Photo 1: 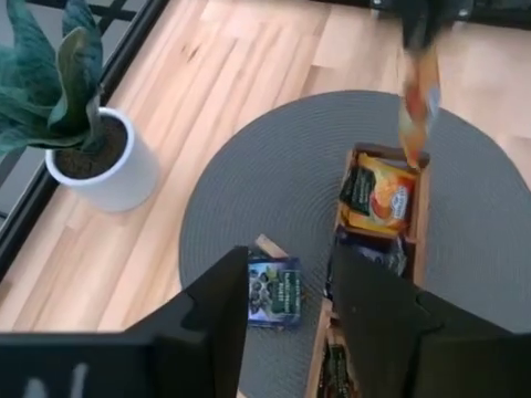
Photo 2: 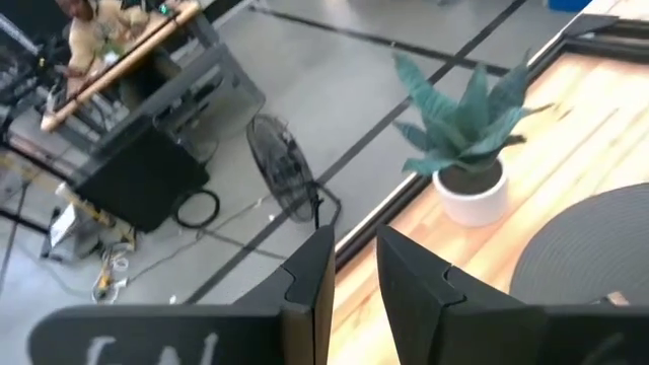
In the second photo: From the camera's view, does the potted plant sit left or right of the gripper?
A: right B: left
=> A
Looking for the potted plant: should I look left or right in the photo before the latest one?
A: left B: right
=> A
